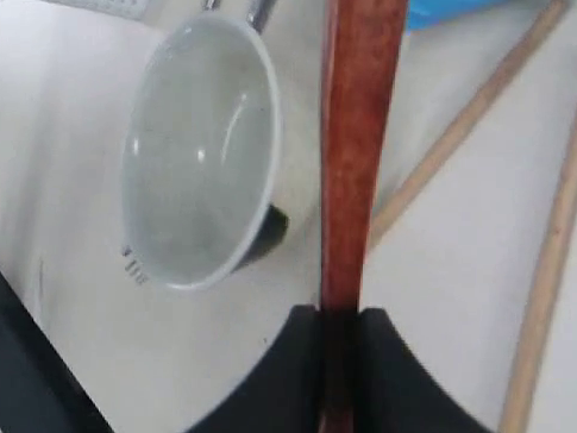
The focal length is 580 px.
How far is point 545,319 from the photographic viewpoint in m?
0.19

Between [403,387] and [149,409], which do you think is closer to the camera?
[403,387]

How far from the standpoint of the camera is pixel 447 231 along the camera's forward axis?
21.9 centimetres

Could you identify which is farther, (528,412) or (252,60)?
(252,60)

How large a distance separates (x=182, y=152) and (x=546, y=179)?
0.626ft

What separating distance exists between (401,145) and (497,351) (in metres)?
0.09

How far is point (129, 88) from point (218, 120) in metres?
0.14

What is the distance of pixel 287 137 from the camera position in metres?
0.22

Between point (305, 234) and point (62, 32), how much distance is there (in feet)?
1.18

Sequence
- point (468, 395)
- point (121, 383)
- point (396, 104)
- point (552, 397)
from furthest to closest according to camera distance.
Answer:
point (121, 383), point (396, 104), point (468, 395), point (552, 397)

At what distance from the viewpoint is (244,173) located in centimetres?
30.6

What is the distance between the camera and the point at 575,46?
18.7 cm

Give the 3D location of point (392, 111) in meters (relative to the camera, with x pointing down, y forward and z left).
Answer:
(-0.044, 0.243, -0.043)

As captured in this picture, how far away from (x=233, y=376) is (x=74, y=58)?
0.32 meters

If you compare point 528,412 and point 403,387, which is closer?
point 403,387

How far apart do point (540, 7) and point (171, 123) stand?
0.19 m

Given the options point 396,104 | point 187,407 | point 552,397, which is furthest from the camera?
point 187,407

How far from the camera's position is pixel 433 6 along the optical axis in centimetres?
20.7

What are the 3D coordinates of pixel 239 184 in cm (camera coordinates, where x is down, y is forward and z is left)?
(-1.7, 30.9, 2.5)

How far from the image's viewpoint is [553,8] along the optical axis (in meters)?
0.19

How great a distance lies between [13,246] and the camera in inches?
23.00

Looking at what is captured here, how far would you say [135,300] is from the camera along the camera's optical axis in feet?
1.31

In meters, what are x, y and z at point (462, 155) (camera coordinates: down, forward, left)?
(-0.023, 0.216, -0.065)
